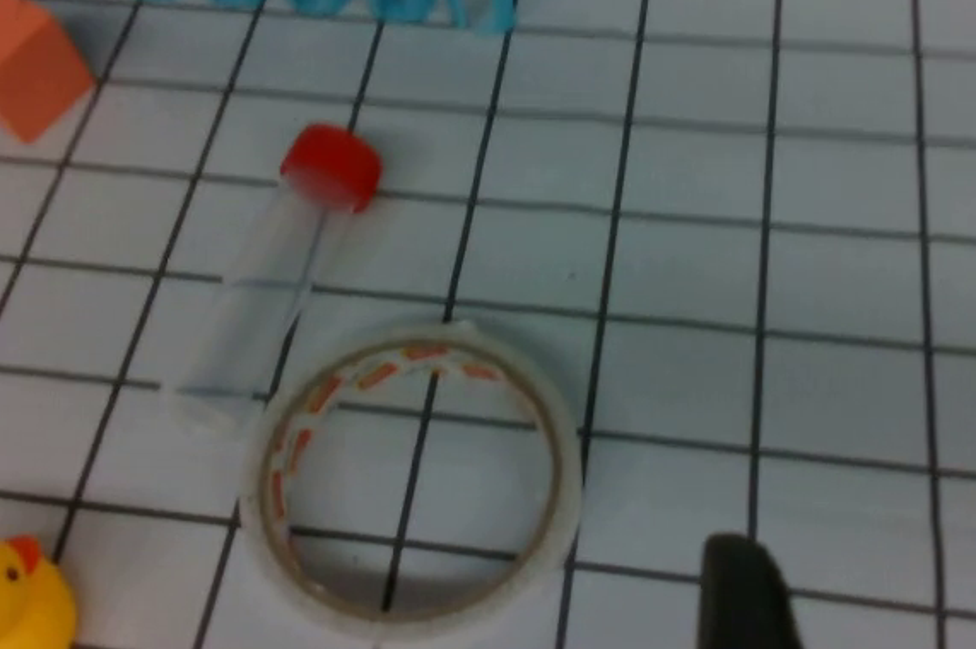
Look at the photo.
<question>Which side of the tape roll at (458, 350), left or right from the camera's view, can a gripper come in from sideways with no risk of bumping the yellow duck at (33, 598)?</question>
<answer>right</answer>
<question>Sweeping across the image from its right edge, which of the tape roll at (458, 350) or the yellow duck at (33, 598) would the gripper draw level with first?</question>
<answer>the tape roll</answer>
